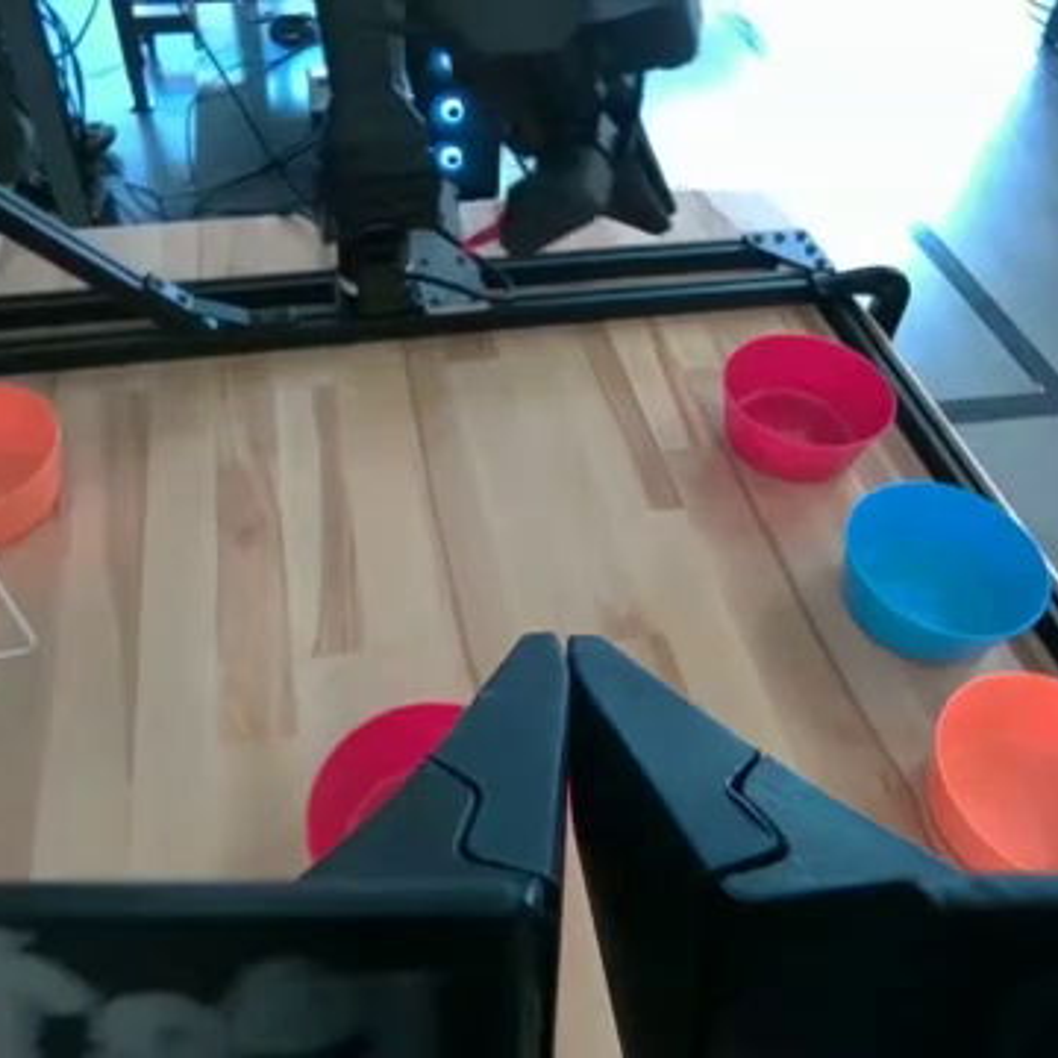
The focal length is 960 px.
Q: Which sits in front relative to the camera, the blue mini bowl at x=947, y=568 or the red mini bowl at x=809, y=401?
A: Closer: the blue mini bowl
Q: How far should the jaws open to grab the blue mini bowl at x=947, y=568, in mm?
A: That'd be about 119 mm.
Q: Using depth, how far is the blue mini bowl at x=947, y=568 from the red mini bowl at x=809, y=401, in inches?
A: It's about 6.6 in.
